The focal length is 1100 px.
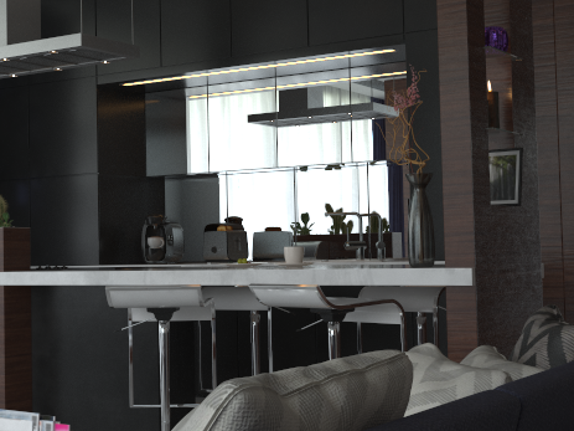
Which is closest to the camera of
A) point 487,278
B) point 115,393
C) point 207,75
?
point 487,278

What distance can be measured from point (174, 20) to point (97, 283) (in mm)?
2255

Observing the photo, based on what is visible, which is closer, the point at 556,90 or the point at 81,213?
the point at 556,90

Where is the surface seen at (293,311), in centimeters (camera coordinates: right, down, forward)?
(3, 51, 593)

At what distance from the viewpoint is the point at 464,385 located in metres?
1.93

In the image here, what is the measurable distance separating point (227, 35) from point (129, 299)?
2.39m

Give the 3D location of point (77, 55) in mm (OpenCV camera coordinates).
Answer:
(-1026, -783, 5298)

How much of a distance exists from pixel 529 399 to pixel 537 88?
11.6 ft

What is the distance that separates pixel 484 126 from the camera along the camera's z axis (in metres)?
3.95

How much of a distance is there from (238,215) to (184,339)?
2111mm

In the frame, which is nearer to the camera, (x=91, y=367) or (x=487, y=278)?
(x=487, y=278)

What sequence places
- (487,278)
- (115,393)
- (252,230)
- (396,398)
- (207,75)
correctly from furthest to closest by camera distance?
(252,230), (207,75), (115,393), (487,278), (396,398)

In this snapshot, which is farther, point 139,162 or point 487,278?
point 139,162

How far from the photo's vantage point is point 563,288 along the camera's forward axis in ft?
16.6

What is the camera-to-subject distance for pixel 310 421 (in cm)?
131

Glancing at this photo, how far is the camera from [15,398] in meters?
4.99

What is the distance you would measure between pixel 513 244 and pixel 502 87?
60 cm

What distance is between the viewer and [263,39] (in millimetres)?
6053

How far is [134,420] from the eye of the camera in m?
4.78

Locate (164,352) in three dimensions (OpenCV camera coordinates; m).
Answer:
(-0.50, 0.55, 4.40)

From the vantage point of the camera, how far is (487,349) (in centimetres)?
245

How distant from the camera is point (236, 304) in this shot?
189 inches

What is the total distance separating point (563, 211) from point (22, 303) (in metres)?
2.52
